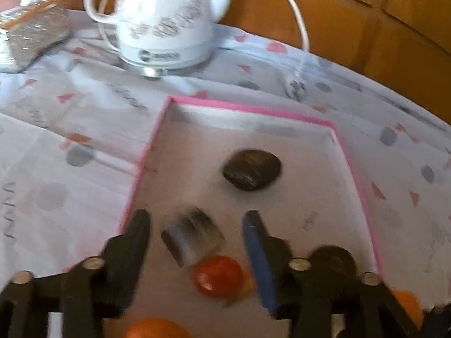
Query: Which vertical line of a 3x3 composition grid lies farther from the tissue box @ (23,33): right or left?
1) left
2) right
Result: 2
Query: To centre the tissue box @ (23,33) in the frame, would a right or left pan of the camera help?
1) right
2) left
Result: 2
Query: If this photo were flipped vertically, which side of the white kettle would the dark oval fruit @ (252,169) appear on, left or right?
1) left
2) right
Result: 2
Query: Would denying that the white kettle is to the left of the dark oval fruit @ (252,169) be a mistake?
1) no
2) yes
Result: 2
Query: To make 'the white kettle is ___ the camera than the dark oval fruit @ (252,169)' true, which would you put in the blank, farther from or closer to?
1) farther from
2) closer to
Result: 1
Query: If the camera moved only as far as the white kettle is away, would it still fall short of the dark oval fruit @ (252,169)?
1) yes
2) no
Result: 2
